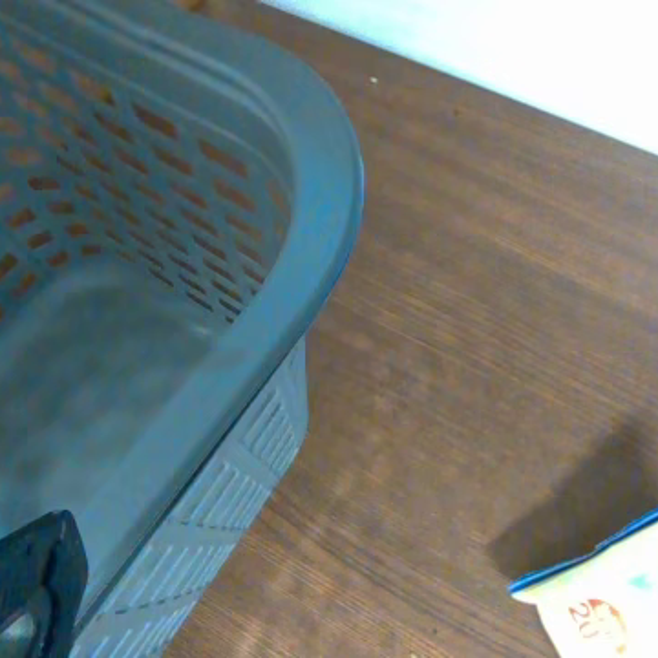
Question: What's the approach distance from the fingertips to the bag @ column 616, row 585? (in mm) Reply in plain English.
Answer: The approach-axis offset between the TCP and the bag @ column 616, row 585 is 182 millimeters.

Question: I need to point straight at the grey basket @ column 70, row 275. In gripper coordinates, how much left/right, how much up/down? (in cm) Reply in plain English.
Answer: To center the grey basket @ column 70, row 275 on the tool axis, the gripper moves 23.6 centimeters left and 8.7 centimeters down.

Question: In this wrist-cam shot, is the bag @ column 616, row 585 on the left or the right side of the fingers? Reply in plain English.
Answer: Aligning the TCP with the bag @ column 616, row 585 requires a shift to the right.

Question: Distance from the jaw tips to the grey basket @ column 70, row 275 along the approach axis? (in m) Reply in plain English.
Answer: Along where the gripper points, the separation between its tips and the grey basket @ column 70, row 275 is 0.349 meters.

